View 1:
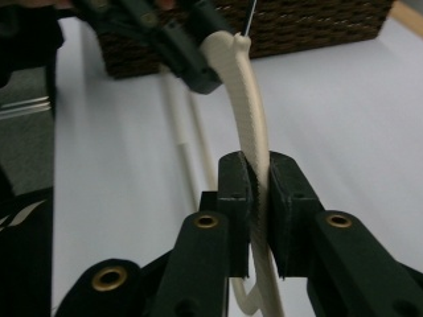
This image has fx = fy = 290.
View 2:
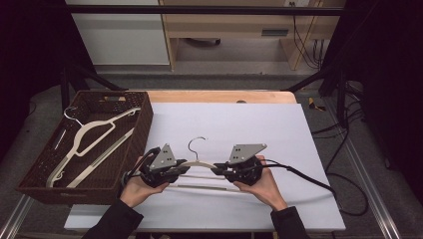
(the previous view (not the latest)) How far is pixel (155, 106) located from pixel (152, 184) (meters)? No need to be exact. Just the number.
0.10

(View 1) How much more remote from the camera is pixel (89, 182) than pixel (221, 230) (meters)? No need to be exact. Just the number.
0.19

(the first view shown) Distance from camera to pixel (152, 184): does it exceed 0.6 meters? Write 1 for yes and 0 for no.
0

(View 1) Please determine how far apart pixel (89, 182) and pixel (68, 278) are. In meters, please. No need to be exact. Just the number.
0.08

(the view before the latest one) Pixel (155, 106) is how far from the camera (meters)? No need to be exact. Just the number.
0.32

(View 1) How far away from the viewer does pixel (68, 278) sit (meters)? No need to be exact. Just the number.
0.21

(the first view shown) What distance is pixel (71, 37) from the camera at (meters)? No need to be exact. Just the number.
0.41

